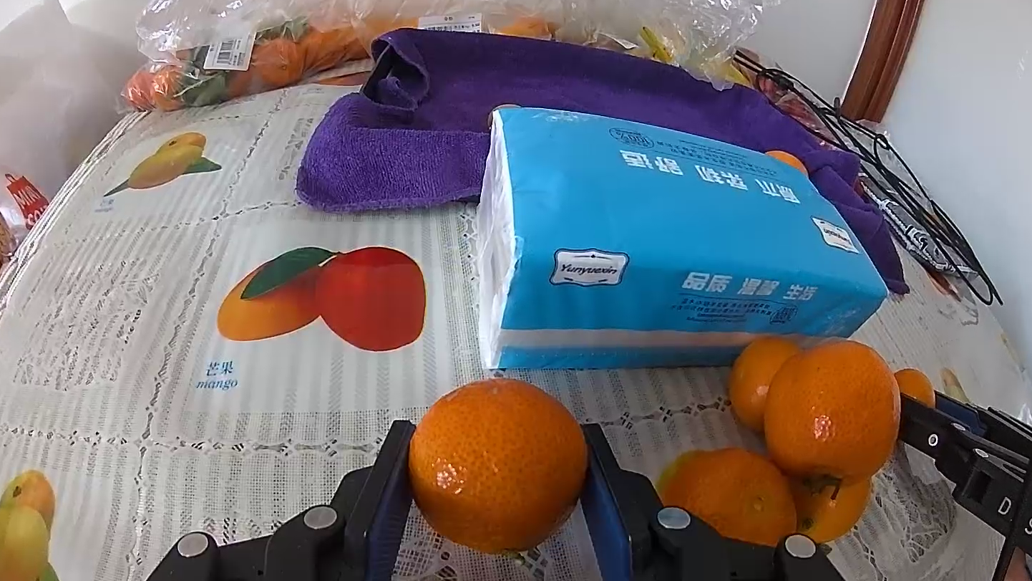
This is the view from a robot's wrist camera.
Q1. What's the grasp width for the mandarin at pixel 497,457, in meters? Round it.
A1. 0.04 m.

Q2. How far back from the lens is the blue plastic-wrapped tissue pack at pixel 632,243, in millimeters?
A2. 107 mm.

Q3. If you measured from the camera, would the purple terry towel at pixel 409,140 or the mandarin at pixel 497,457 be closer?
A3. The mandarin.

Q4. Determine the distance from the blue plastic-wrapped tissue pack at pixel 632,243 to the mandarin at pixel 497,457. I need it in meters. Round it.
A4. 0.06 m.

